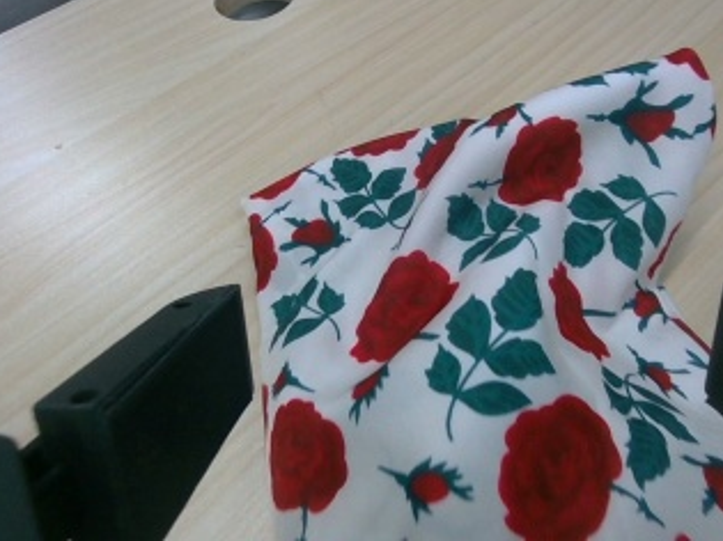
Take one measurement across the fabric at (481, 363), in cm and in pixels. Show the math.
Real size: about 14.9 cm
Endpoints: (267, 419), (678, 313)
Size in the image = sqrt((678 - 267)^2 + (419 - 313)^2) = 424 px
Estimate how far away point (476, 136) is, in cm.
16.1
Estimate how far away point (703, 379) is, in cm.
16.6
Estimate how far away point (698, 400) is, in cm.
16.3
